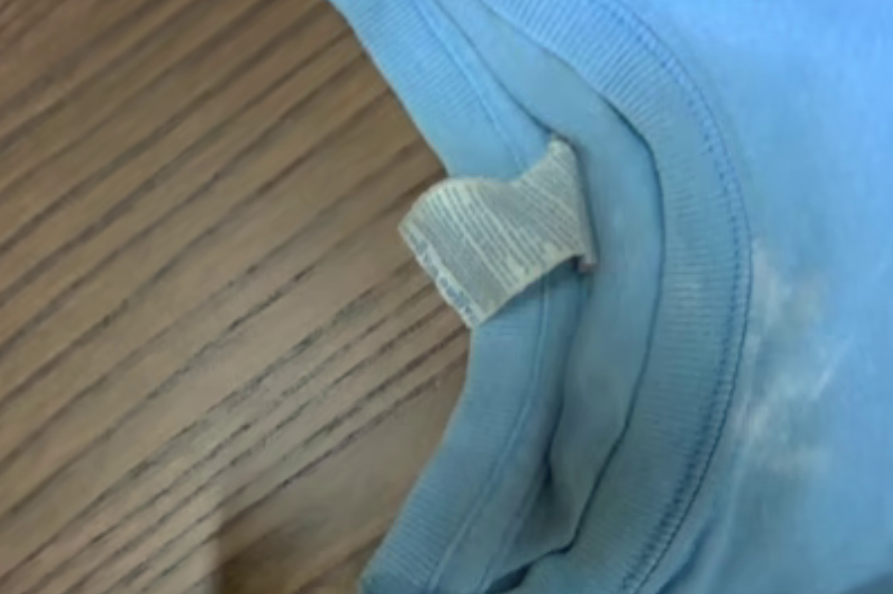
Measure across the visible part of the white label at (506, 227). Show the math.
Physical size ≈ 3.4 cm
Endpoints: (427, 271), (581, 187)
Size in pixels = sqrt((581 - 427)^2 + (271 - 187)^2) = 175 px
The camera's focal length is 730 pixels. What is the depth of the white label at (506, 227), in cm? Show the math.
Depth = focal length * physical size / size in pixels = 730 * 3.4 / 175 = 14.2 cm
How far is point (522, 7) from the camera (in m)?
0.150
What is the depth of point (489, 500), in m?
0.145
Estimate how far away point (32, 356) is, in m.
0.161
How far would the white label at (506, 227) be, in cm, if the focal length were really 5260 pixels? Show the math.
Depth = focal length * physical size / size in pixels = 5260 * 3.4 / 175 = 102.2 cm
